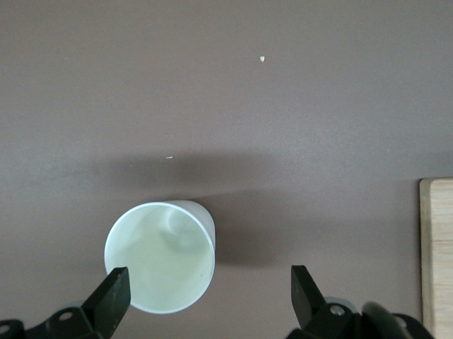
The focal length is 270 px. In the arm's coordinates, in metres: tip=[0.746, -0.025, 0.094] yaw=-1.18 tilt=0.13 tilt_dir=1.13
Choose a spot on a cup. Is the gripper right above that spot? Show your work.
Cup: pixel (164, 240)
Spot straight below the gripper: (225, 231)
Gap right in the picture: about -0.056 m
Gap up in the picture: about -0.007 m
Picture right, in the arm's axes = (cos(yaw), sin(yaw)) = (cos(-1.18), sin(-1.18)) = (0.381, -0.925)
Picture up, in the arm's axes = (-sin(yaw), cos(yaw)) = (0.925, 0.381)
Move = gap right * picture right + gap up * picture up = -0.056 * (0.381, -0.925) + (-0.007) * (0.925, 0.381) = (-0.028, 0.049) m
New position = tip + move = (0.746, -0.025) + (-0.028, 0.049) = (0.718, 0.024) m
Distance to move = sqrt((-0.028)^2 + 0.049^2) = 0.056 m
Lined up (within 0.02 m)? 0.056 >= 0.02, so no
